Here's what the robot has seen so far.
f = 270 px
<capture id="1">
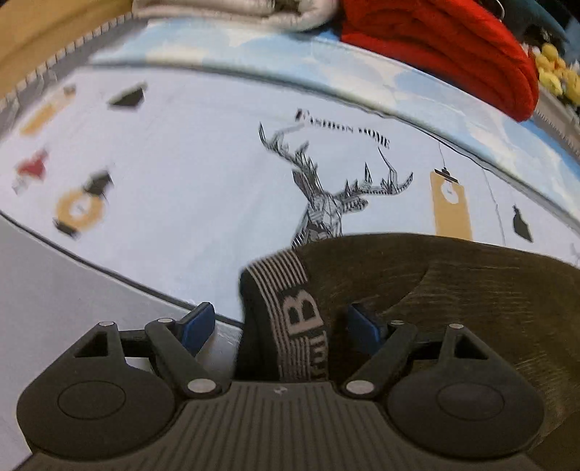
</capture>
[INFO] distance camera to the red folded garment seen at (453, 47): 40cm
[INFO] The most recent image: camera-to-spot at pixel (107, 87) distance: 31cm
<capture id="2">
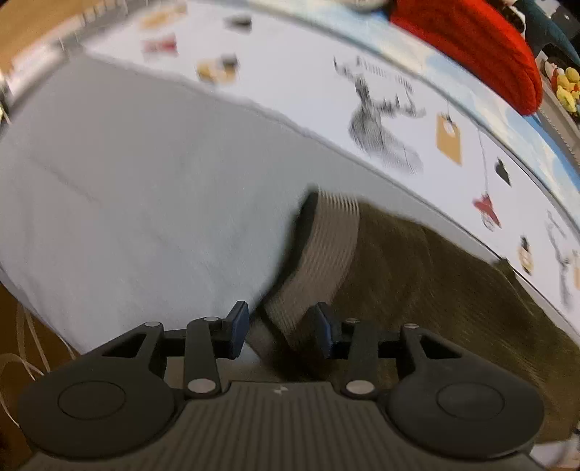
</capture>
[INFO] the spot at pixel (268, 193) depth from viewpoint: 28cm
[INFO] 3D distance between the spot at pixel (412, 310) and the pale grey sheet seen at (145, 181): 30cm
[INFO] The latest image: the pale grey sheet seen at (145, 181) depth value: 26cm
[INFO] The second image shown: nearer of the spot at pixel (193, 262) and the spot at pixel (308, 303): the spot at pixel (308, 303)
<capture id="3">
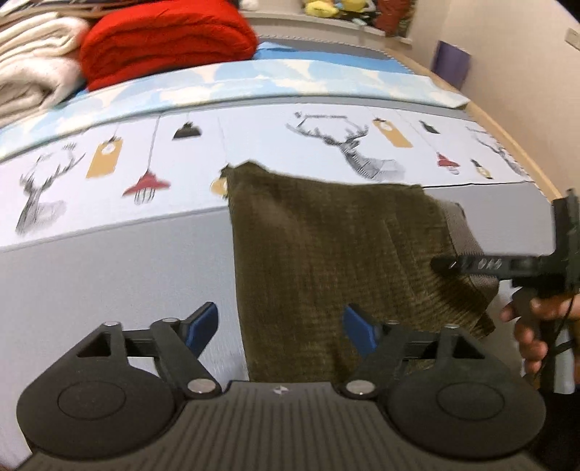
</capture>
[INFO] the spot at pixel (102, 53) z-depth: 52cm
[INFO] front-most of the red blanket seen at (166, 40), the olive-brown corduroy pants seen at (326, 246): the olive-brown corduroy pants
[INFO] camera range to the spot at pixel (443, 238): 30cm
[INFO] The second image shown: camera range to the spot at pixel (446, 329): 24cm
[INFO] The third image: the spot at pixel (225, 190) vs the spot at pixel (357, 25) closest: the spot at pixel (225, 190)
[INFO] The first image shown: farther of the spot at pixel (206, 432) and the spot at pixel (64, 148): the spot at pixel (64, 148)
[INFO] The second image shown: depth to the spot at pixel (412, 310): 23cm
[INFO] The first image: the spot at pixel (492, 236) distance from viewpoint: 27cm
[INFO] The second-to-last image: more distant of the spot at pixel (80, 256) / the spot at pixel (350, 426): the spot at pixel (80, 256)
